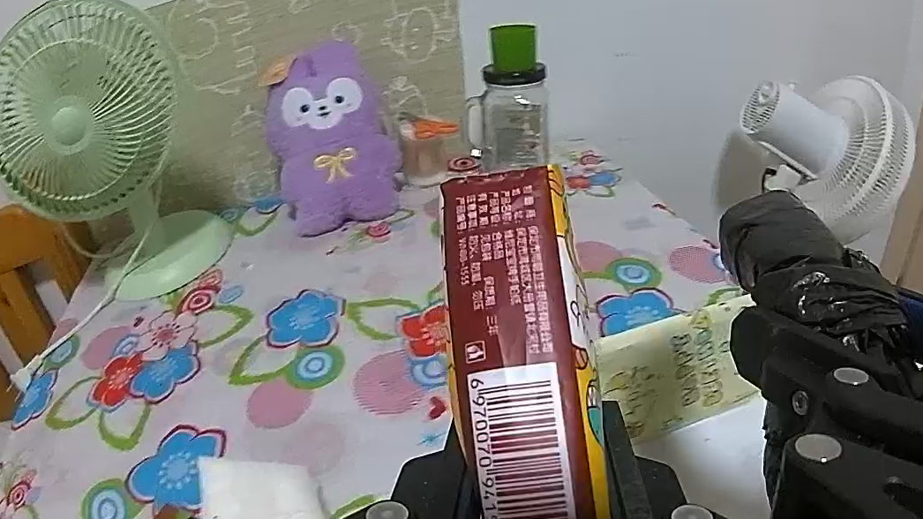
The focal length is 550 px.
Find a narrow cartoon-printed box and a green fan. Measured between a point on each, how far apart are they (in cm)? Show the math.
Narrow cartoon-printed box: pixel (528, 414), depth ~ 8.2 cm
Green fan: pixel (86, 131), depth ~ 33.6 cm
Offset across the image ~ 40.4 cm
Depth offset = 33.6 - 8.2 = 25.4 cm
Distance = sqrt(offset across the image**2 + depth offset**2) = sqrt(40.4**2 + 25.4**2) = 47.7 cm
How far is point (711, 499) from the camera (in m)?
0.281
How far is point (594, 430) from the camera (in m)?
0.083
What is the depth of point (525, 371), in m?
0.085
